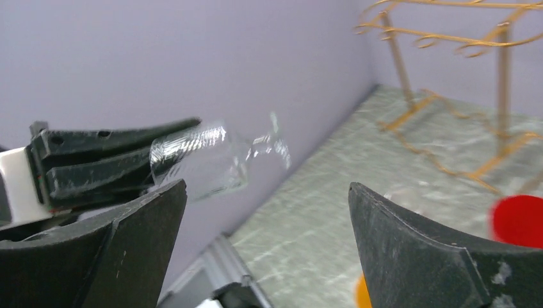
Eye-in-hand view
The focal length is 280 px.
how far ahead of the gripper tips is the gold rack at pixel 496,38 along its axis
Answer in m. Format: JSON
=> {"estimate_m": 0.293}
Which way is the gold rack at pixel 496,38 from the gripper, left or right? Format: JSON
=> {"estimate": "right"}
